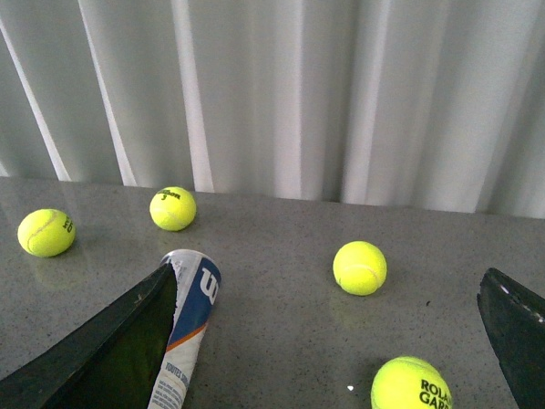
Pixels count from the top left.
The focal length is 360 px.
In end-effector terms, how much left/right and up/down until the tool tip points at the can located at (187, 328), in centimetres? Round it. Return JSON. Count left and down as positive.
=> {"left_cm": 11, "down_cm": 22}
